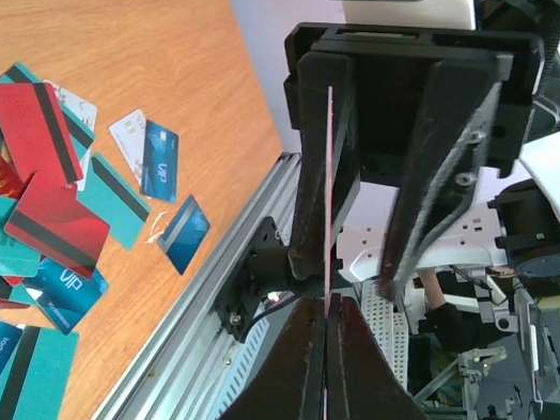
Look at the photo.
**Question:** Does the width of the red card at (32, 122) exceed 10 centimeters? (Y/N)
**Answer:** N

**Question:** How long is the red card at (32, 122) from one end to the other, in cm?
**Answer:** 8 centimeters

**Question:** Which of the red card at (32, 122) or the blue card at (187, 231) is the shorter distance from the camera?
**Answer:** the red card

